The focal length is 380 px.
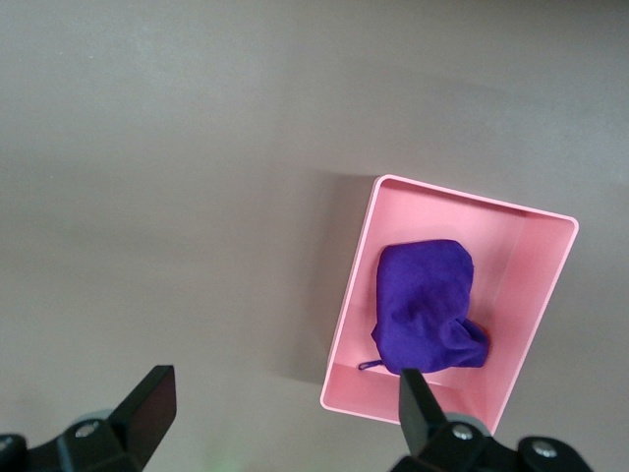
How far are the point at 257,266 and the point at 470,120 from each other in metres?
0.363

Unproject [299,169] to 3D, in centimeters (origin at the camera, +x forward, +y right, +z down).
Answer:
(53.2, -2.5, -9.5)

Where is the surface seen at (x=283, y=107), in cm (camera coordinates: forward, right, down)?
(51.2, -4.5, -17.5)

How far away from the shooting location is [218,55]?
0.499 m

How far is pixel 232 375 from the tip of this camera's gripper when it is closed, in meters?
0.502

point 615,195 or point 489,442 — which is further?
point 615,195

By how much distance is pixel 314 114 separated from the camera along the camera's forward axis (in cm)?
51.3

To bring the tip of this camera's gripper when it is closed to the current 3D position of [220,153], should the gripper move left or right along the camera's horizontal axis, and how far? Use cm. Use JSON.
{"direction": "left", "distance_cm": 12.3}

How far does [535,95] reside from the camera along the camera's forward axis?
0.496 m

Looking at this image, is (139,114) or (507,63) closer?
(507,63)

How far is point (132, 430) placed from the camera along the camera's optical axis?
0.115 metres

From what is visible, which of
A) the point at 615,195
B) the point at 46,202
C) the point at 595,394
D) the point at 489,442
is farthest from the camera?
the point at 595,394

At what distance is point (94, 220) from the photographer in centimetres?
56.2

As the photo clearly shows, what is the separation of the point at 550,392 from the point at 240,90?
663 millimetres

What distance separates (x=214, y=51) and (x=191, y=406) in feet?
1.823

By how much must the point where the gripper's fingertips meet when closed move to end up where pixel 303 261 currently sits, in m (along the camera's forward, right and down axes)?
(0.402, -0.010, -0.025)

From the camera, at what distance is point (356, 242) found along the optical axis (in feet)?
1.826

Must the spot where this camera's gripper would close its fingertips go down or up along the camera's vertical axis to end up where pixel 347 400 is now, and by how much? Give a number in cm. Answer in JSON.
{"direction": "down", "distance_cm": 17.0}

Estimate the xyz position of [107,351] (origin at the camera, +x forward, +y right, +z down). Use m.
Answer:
(0.619, -0.344, 0.187)

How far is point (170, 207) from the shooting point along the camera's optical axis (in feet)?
1.809

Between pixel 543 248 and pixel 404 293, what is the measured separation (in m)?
0.191

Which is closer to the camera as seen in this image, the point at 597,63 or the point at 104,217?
the point at 597,63

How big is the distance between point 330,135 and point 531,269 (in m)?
0.326

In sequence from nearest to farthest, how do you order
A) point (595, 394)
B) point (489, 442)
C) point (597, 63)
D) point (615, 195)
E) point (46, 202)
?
point (489, 442) < point (597, 63) < point (615, 195) < point (46, 202) < point (595, 394)

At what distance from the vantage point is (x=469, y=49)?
0.485 m

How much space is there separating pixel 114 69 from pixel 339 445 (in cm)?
67.7

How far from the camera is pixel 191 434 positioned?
0.655 m
